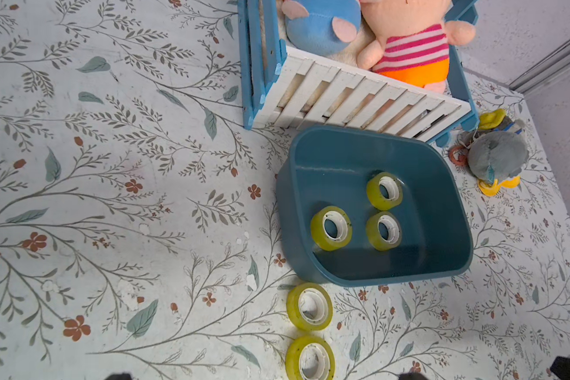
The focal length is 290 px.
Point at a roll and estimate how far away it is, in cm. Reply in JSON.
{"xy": [309, 305], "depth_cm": 32.2}
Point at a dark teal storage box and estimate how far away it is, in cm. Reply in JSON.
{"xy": [335, 158], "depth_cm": 38.2}
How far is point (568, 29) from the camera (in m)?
0.632
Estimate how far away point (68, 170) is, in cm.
26.8
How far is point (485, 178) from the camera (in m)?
0.502
